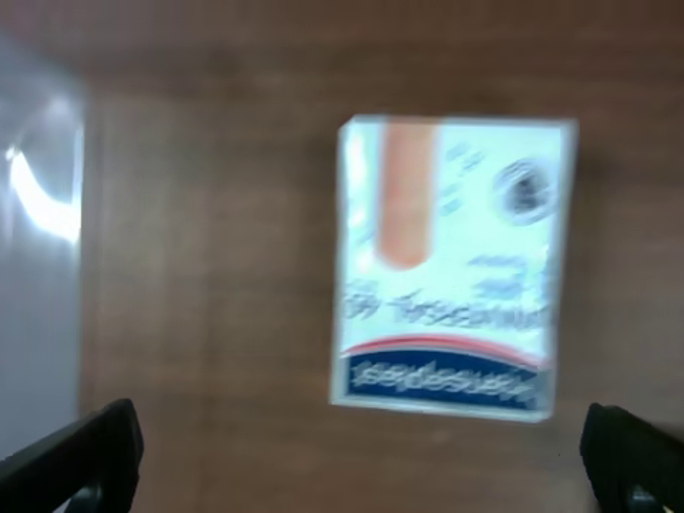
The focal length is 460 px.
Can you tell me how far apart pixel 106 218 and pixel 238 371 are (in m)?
0.098

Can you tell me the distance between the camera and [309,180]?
21.3cm

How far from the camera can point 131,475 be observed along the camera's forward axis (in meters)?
0.094

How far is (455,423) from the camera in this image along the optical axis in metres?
0.204

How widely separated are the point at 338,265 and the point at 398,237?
51 millimetres

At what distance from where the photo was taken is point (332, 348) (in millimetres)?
213

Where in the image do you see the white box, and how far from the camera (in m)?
[449, 264], 0.165 m

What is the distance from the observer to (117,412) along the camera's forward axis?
8.9cm

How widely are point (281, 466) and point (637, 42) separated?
246 millimetres

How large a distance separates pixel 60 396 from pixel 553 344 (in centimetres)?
23.9

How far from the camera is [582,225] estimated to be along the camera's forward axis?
0.192m

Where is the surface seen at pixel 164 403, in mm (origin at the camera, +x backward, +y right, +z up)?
(-230, -85, -71)

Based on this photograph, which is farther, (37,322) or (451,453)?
(37,322)

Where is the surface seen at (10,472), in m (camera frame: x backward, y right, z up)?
(-0.066, -0.045, -0.030)

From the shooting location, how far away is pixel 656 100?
0.184m

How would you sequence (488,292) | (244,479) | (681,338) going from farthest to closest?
1. (244,479)
2. (681,338)
3. (488,292)

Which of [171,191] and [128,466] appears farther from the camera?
[171,191]

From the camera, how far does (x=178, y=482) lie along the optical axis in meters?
0.230
